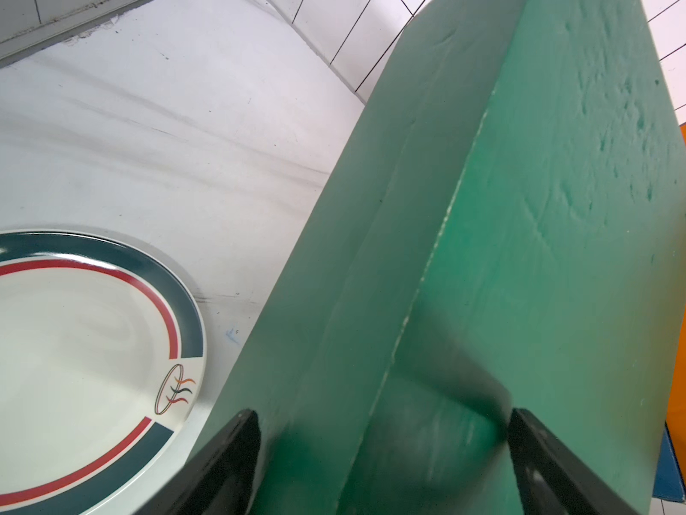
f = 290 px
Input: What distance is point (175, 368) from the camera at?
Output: 25.6 centimetres
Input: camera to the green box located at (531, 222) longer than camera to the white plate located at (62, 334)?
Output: no
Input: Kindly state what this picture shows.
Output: The picture shows a close view of a large green block-shaped object beside a patterned white plate on a white surface, with dark gripper fingers in the foreground.
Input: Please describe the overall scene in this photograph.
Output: A large green block-shaped object with a scuffed, dented surface fills much of the view, with dark gripper fingers at the bottom edge. To its left, a white plate with a teal and red rim lies on a white surface, partly out of frame. White tiles with dark lines appear in the background, and parts of orange and blue objects are visible at the right edge.
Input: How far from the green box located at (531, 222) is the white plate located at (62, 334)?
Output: 30.1 centimetres
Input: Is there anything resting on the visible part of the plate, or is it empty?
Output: The visible part of the plate is empty.
